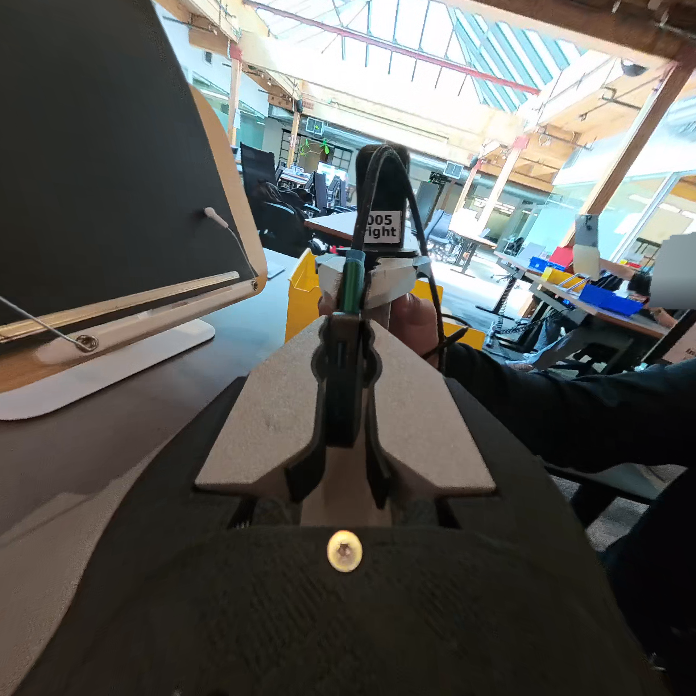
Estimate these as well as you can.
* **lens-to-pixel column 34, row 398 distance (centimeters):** 24.3
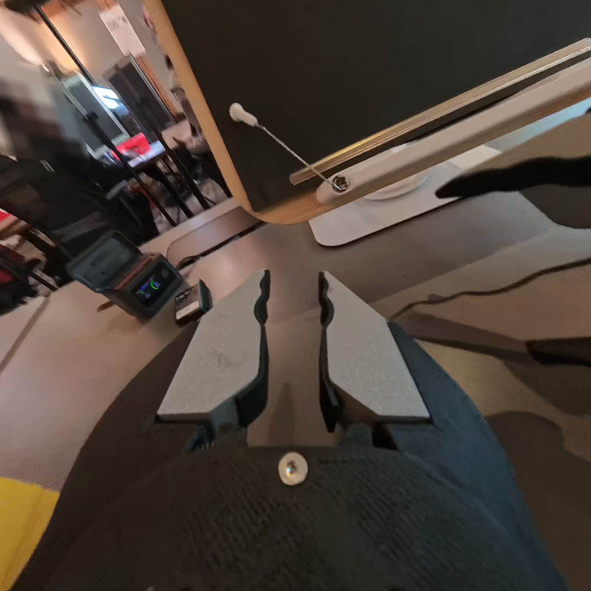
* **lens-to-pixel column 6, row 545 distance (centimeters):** 12.1
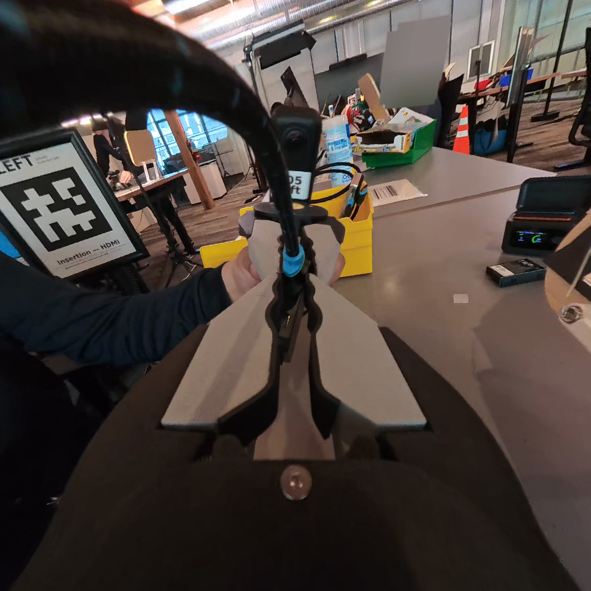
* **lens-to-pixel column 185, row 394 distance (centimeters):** 7.0
